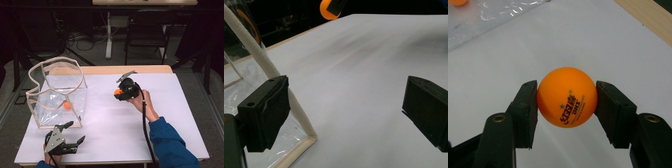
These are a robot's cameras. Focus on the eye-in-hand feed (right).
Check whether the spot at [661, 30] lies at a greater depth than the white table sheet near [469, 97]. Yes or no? yes
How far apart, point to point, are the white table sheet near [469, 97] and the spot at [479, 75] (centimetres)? 3.4 centimetres
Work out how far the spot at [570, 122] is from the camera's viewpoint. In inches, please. 3.1 inches
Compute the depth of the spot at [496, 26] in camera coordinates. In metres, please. 0.241 metres
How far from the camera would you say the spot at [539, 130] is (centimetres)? 18.9 centimetres
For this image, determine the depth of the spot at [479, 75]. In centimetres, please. 20.8 centimetres
